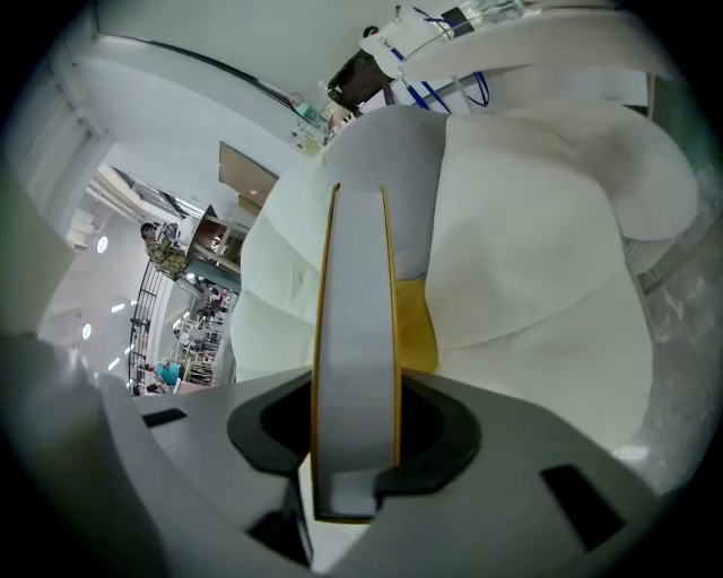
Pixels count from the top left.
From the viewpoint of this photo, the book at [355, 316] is 84 mm away.
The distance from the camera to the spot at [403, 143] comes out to 194 mm.
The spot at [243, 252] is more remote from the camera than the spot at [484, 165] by 354 mm.
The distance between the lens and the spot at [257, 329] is 460 mm.
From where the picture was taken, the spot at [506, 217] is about 108 mm away.
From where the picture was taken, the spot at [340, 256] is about 94 mm away.
